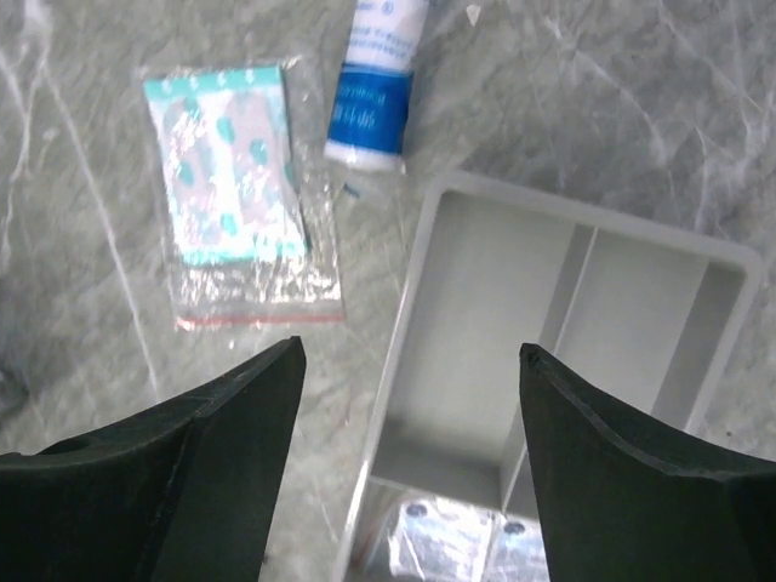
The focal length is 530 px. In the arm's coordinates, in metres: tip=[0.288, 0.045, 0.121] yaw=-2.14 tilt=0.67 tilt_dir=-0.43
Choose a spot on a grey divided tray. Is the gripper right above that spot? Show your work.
Grey divided tray: pixel (541, 269)
Spot straight below the gripper: (441, 278)
Gap right in the picture ≈ 0.049 m
Gap up in the picture ≈ 0.005 m
Picture right, in the arm's axes = (cos(yaw), sin(yaw)) = (cos(-2.14), sin(-2.14)) = (-0.539, -0.842)
Picture up, in the arm's axes = (-sin(yaw), cos(yaw)) = (0.842, -0.539)
Move = gap right * picture right + gap up * picture up = 0.049 * (-0.539, -0.842) + 0.005 * (0.842, -0.539) = (-0.022, -0.044) m
Goal = tip + move = (0.288, 0.045) + (-0.022, -0.044) = (0.266, 0.001) m
Distance to move = sqrt((-0.022)^2 + (-0.044)^2) = 0.049 m
Lined up (within 0.02 m)? 0.049 >= 0.02, so no
